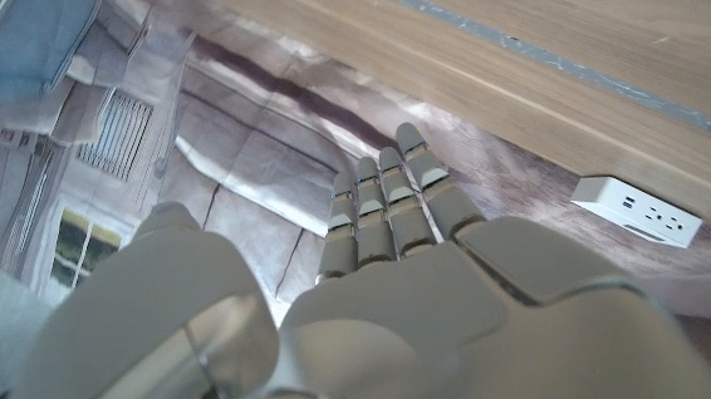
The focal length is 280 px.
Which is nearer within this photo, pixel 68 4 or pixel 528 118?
pixel 528 118

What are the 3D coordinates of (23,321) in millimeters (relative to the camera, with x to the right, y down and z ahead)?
(-1244, 421, 1030)

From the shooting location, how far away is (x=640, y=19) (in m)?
0.192

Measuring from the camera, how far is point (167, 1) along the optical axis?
0.635 meters

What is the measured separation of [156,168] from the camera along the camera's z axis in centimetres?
65.6

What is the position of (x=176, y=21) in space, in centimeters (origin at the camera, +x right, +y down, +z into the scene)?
(-40.0, -36.5, 62.0)

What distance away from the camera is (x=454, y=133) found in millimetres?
553

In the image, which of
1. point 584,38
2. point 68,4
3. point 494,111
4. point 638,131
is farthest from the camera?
point 68,4

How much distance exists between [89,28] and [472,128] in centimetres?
91.5

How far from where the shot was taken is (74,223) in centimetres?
68.3

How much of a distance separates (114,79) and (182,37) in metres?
0.211

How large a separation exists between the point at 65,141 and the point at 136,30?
0.306m

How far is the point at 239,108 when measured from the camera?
1.844ft

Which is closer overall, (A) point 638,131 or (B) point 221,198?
(A) point 638,131

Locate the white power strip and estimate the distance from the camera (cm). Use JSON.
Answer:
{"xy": [635, 208], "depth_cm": 43.4}

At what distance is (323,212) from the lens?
21.09 inches

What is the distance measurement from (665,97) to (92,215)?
1011 millimetres

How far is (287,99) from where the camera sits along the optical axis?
0.559m
